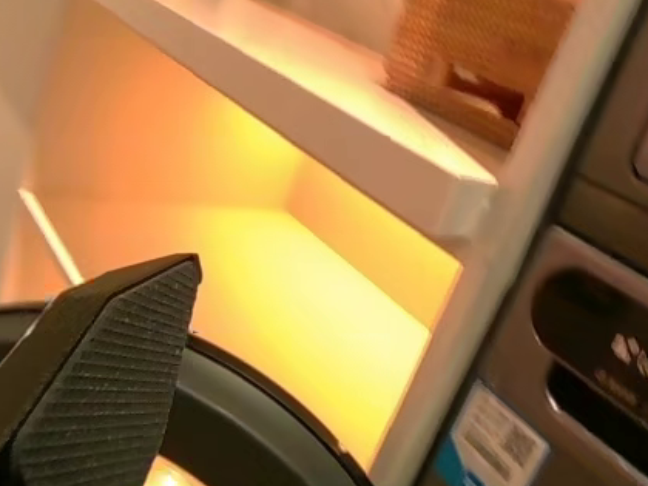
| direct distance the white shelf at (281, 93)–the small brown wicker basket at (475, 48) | 17.1 cm |
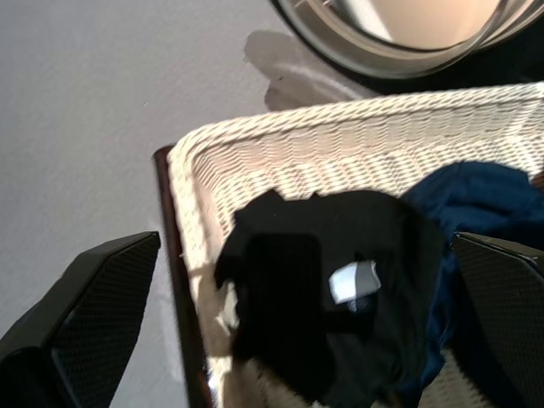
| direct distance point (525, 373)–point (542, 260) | 2.6 cm |
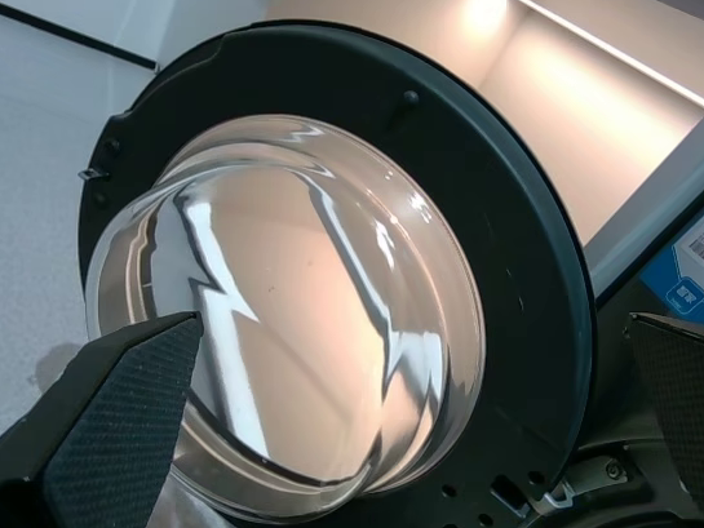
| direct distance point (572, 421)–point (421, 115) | 19.8 cm |
